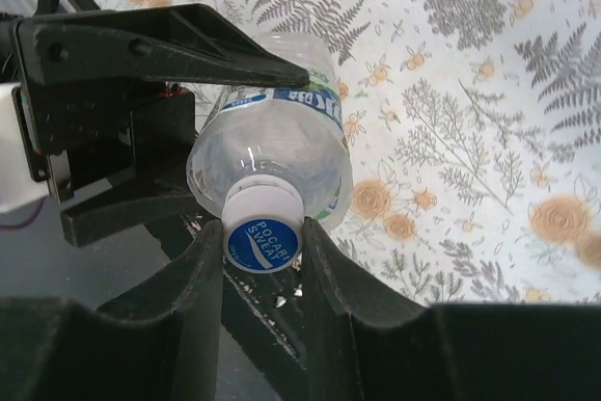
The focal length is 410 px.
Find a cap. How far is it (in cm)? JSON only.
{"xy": [263, 210], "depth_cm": 13.6}
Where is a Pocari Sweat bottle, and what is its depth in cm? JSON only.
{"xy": [270, 166], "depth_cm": 15.9}
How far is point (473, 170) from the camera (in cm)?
38.8
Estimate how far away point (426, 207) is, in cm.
40.9
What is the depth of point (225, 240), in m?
0.119
